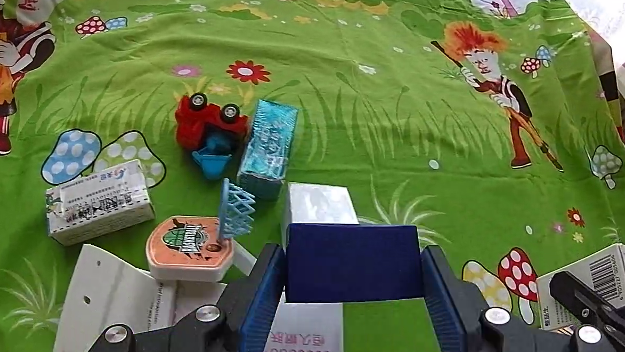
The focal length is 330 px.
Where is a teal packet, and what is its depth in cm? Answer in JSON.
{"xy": [269, 149], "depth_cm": 21.1}
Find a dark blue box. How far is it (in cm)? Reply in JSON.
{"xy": [352, 262], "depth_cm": 10.8}
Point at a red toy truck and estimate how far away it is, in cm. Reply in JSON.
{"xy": [208, 122], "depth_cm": 20.6}
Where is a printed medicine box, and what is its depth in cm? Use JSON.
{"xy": [98, 210], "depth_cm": 14.8}
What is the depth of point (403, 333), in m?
0.199
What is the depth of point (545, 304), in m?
0.172
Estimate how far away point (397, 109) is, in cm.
31.8
